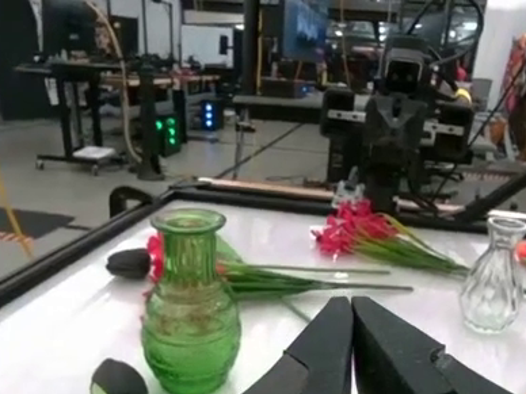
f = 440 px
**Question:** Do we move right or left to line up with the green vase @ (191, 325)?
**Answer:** Looks like left.

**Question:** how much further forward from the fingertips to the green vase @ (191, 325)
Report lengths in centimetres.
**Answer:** I'd say 16.7 centimetres.

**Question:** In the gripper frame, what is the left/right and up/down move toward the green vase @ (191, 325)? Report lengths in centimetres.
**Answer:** It's 9.0 centimetres left and 9.7 centimetres down in the gripper's frame.

